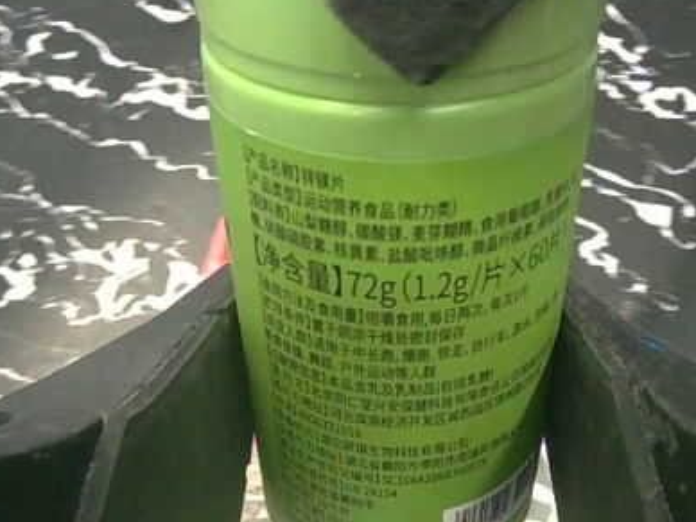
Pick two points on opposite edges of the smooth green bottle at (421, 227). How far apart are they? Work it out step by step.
Actual size: about 4.6 cm
Endpoints: (223, 202), (570, 246)
Size in pixels = sqrt((570 - 223)^2 + (246 - 202)^2) = 350 px
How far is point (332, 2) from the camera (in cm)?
7.0
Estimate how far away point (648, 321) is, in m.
0.406
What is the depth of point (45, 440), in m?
0.064
